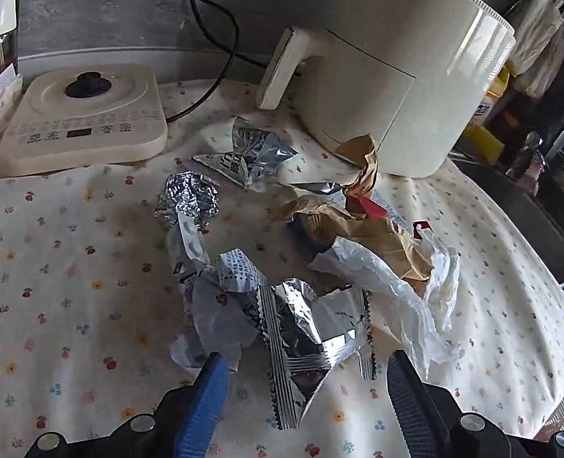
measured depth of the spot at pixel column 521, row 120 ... 0.681 m
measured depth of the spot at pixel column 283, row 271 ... 0.248 m
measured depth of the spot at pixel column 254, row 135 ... 0.277 m
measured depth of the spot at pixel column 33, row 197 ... 0.217 m
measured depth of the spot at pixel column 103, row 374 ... 0.158 m
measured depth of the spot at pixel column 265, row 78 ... 0.386 m
